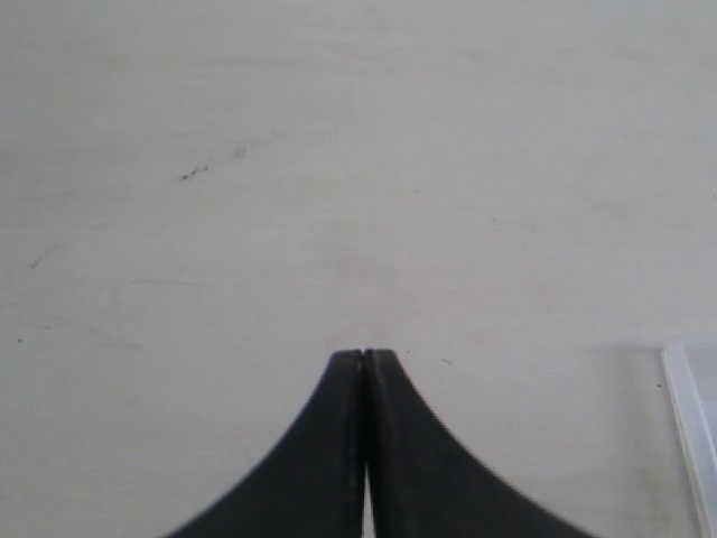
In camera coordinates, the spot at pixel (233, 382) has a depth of 231 millimetres.
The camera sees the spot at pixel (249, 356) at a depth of 236 millimetres.
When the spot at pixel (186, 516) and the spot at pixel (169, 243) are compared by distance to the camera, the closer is the spot at pixel (186, 516).
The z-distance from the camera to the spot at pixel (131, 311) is 242 millimetres.
